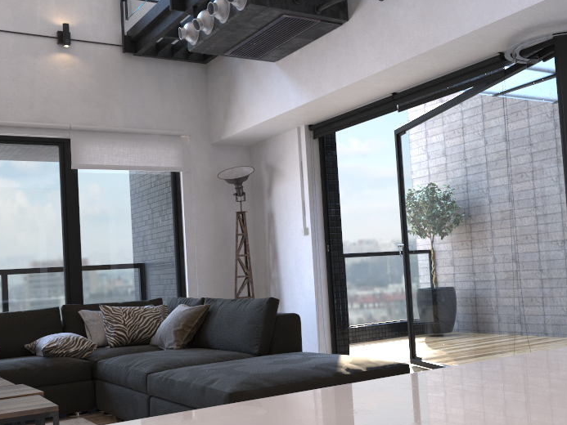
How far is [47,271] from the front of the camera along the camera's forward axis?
594 centimetres

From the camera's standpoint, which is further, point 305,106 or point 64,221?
point 64,221

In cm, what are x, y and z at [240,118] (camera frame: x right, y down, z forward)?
(-36, -80, 618)

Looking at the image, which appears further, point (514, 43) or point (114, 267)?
point (114, 267)

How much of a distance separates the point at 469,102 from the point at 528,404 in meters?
4.75

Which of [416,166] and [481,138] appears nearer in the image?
[481,138]

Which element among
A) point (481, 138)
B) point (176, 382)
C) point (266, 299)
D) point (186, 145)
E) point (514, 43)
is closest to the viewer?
point (176, 382)

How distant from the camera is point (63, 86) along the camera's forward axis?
6.09 meters

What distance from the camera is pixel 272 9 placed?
4.55m

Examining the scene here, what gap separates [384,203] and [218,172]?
38249mm

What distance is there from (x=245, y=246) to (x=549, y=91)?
10.6 ft

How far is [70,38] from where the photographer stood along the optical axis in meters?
6.16

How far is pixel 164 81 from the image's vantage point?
6.54m

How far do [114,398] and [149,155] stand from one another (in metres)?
2.57

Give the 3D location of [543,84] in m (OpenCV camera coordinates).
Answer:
(1.52, -0.75, 4.18)

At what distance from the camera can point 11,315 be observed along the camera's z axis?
5259 millimetres

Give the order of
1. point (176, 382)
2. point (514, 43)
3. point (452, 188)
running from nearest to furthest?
point (176, 382) < point (514, 43) < point (452, 188)

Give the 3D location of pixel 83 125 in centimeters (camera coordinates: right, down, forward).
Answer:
(-164, -71, 609)

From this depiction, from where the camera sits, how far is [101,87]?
246 inches

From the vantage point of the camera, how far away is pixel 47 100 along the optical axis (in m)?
6.01

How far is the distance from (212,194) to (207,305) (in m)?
1.89

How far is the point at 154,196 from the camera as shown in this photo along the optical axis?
254 inches

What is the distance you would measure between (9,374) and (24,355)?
0.71m
